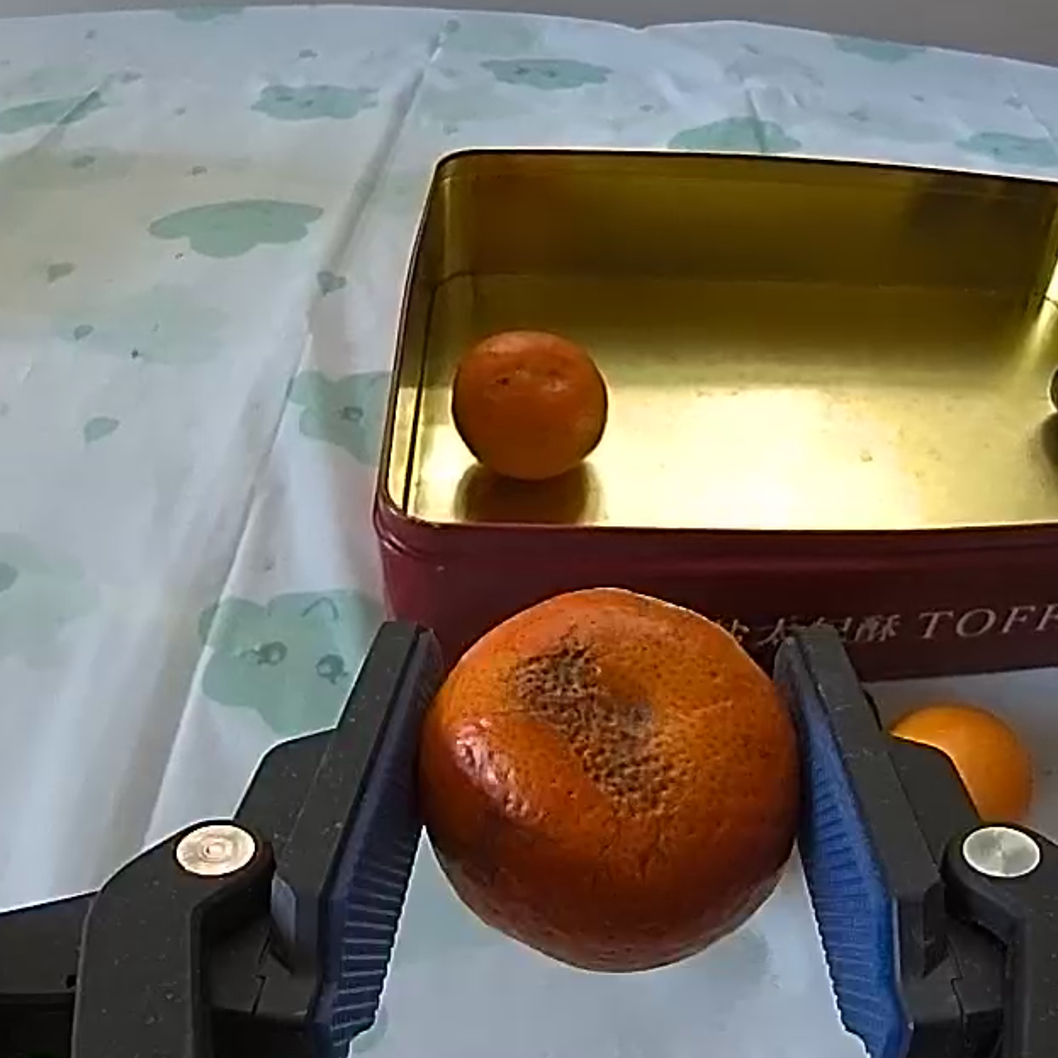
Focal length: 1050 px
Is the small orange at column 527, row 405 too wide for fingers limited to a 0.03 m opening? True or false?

true

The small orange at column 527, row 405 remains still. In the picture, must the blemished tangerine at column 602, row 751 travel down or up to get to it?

up

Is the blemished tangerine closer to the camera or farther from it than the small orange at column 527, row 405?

closer

